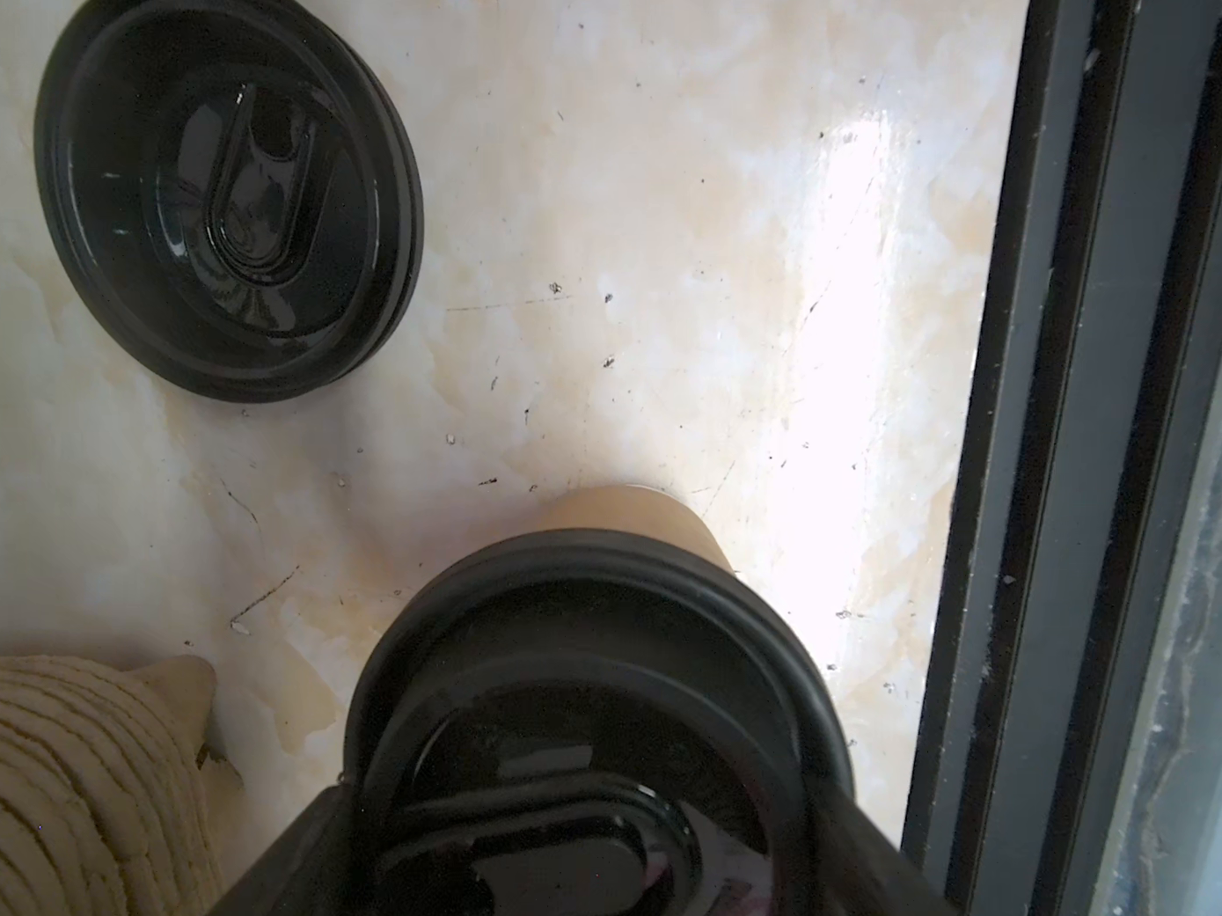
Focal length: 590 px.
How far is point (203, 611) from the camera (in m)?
0.208
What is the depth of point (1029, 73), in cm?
15.8
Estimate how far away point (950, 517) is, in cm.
18.5
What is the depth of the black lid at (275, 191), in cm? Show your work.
Real size: about 9.3 cm
Opposite edges: (40, 191), (420, 191)
Size in pixels = 420 - 40 = 380 px
Depth = focal length * real size / size in pixels = 590 * 9.3 / 380 = 14.4 cm
